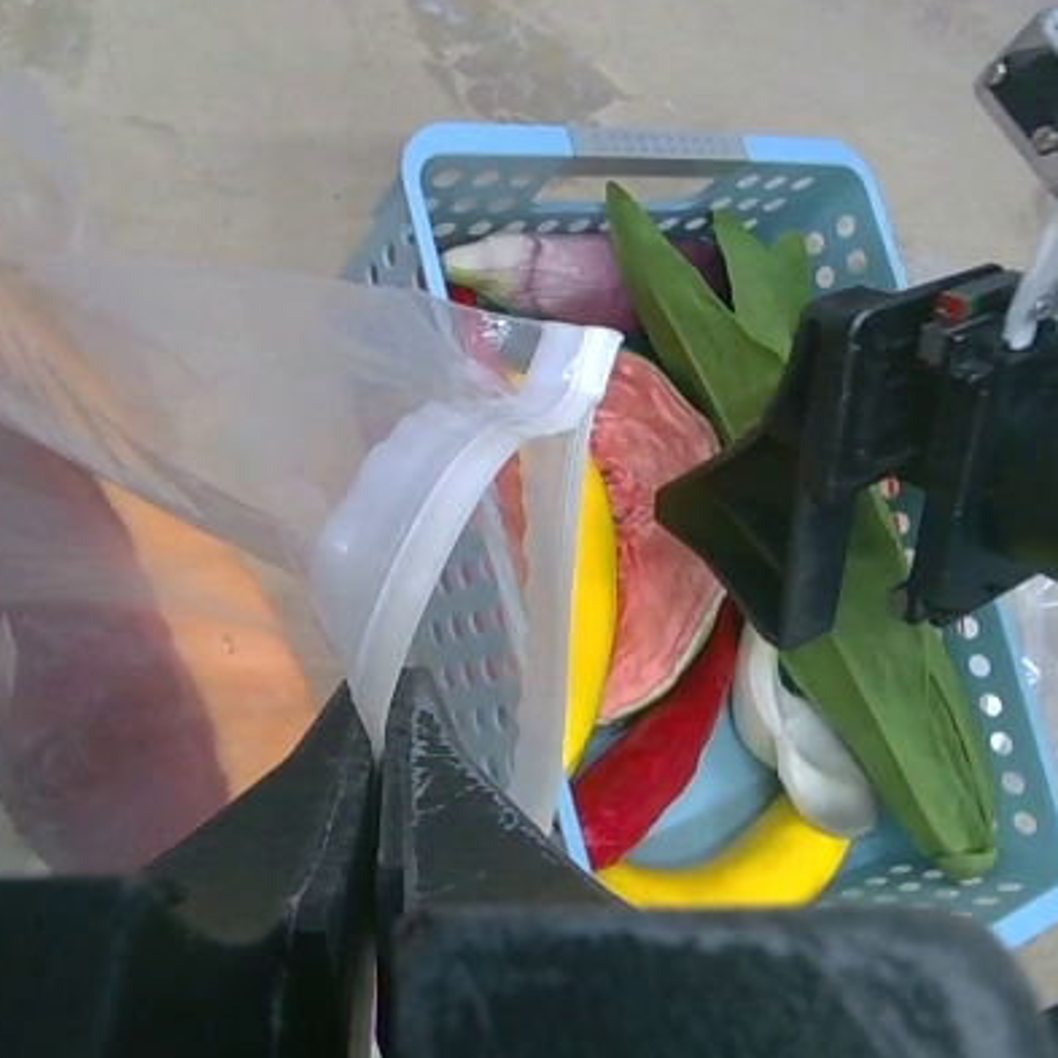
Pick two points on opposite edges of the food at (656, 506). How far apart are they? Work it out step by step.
True span ≈ 12.3 cm
Opposite edges: (650, 363), (664, 694)
Span in the image = √((664 - 650)² + (694 - 363)²) = 331 px
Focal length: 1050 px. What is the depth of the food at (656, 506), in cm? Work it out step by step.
Distance = focal length · true span / span in the image = 1050 · 12.3 / 331 = 39.0 cm
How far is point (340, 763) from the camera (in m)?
0.104
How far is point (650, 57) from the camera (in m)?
0.487
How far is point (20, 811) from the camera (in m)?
0.284
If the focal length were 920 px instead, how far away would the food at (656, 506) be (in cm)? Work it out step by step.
Distance = focal length · true span / span in the image = 920 · 12.3 / 331 = 34.2 cm
